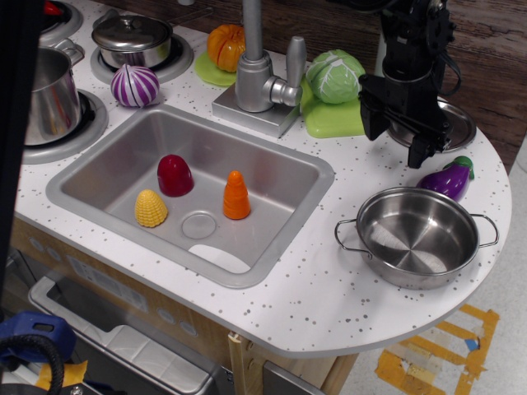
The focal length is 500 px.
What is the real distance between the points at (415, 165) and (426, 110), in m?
0.060
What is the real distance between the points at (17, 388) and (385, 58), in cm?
35.5
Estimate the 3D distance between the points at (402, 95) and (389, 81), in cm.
1.7
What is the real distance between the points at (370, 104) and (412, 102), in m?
0.053
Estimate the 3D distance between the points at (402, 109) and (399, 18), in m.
0.080
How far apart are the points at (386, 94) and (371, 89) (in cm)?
2.3
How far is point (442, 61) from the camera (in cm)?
42.4
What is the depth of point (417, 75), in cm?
40.6
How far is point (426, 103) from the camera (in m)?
0.447
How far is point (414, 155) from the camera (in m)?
0.469
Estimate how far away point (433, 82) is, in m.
0.437
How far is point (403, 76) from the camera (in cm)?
40.8
